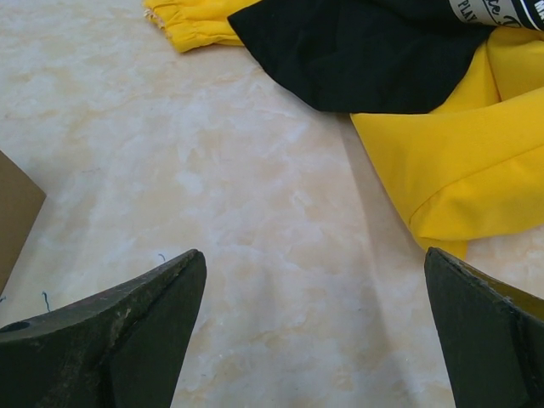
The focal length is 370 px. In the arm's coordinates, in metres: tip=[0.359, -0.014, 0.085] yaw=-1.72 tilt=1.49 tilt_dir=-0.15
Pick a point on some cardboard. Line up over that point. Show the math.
Cardboard: pixel (2, 195)
Spot straight below the gripper: (317, 316)
Gap right in the image ≈ -0.187 m
Gap up in the image ≈ 0.061 m
Image right, in the arm's axes = (cos(yaw), sin(yaw)) = (cos(-1.72), sin(-1.72)) = (-0.149, -0.989)
Image up, in the arm's axes = (-sin(yaw), cos(yaw)) = (0.989, -0.149)
Move = gap right * image right + gap up * image up = -0.187 * (-0.149, -0.989) + 0.061 * (0.989, -0.149) = (0.088, 0.176) m
New position = tip + move = (0.359, -0.014) + (0.088, 0.176) = (0.447, 0.162) m
Distance to move = sqrt(0.088^2 + 0.176^2) = 0.197 m
Already lined up (within 0.02 m)? 0.197 >= 0.02, so no
